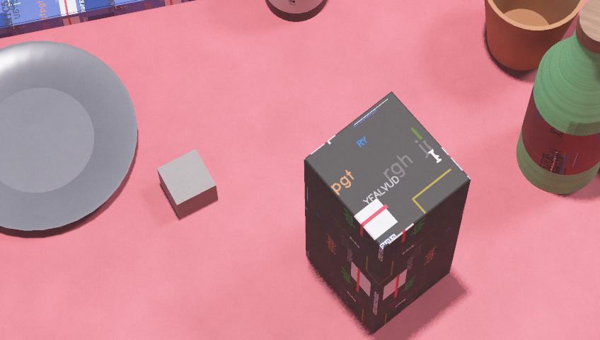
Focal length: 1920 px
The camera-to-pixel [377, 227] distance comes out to 1.13 meters.
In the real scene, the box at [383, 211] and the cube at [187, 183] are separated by 0.22 meters, point to point.
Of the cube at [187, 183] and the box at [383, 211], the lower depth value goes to the box.
